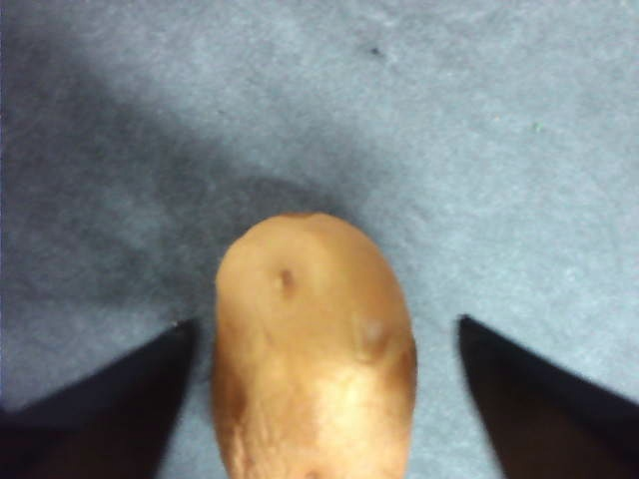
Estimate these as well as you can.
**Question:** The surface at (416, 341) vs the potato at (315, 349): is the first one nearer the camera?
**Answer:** No.

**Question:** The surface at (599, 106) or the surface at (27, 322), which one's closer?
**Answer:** The surface at (27, 322).

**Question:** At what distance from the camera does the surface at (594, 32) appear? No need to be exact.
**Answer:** 16 cm.

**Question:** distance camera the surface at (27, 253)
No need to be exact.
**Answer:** 14 cm.

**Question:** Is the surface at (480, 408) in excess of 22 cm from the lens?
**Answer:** No.

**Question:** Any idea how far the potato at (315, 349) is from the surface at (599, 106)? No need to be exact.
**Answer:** 14 cm.

